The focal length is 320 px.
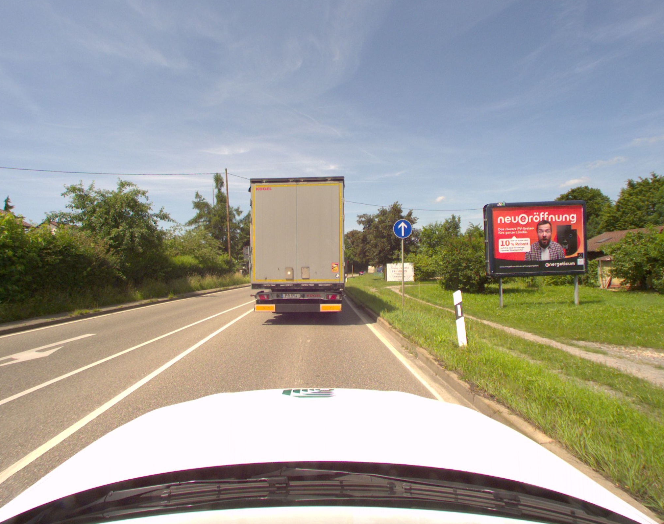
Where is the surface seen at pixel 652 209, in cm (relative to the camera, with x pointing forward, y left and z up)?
(4059, -3661, 599)

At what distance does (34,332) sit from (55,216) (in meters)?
10.7

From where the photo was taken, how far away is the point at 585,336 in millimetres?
8551

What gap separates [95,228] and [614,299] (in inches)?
921

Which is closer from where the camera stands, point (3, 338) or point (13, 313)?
point (3, 338)

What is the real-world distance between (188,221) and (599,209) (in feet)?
185

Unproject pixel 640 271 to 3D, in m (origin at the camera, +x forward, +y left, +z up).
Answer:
(17.65, -15.41, -0.50)

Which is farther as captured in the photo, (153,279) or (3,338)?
(153,279)

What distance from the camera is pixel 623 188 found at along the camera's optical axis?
44.4 meters

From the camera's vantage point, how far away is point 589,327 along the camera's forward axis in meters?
9.27

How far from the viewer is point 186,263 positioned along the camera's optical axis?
21925 mm

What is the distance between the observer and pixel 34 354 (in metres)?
5.27

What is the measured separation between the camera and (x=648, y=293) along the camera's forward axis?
642 inches

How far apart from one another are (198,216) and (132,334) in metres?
33.0

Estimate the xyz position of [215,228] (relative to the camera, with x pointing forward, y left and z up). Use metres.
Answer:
(38.30, 14.63, 4.03)

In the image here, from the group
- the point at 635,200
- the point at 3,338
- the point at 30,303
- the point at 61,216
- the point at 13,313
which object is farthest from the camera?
the point at 635,200

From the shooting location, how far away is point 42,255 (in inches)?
399

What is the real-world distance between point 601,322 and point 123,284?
1884cm

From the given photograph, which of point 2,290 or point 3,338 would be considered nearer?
point 3,338

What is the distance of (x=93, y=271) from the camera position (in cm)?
1254

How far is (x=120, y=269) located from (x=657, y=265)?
2643 cm

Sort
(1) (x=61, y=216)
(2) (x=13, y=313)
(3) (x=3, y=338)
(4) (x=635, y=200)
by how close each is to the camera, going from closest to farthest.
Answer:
(3) (x=3, y=338), (2) (x=13, y=313), (1) (x=61, y=216), (4) (x=635, y=200)

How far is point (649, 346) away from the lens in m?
7.87
